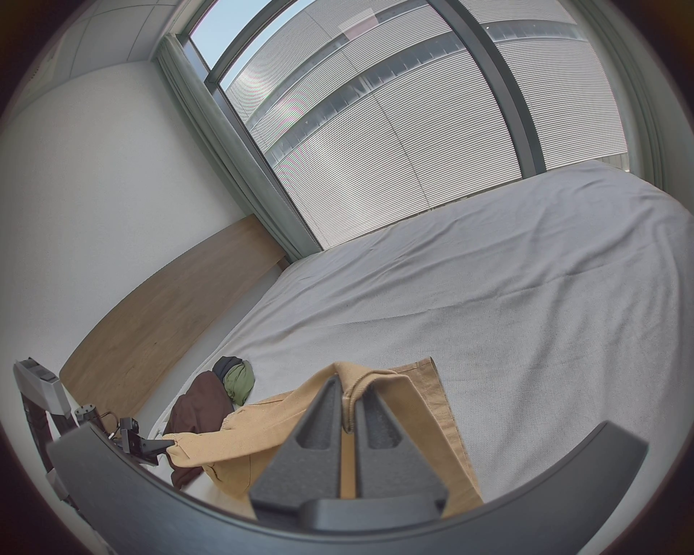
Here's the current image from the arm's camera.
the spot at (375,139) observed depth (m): 0.851
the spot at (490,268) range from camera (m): 0.343
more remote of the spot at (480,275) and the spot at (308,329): spot at (308,329)
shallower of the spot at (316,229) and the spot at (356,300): spot at (356,300)
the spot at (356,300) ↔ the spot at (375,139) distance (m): 0.871
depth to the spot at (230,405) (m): 0.387
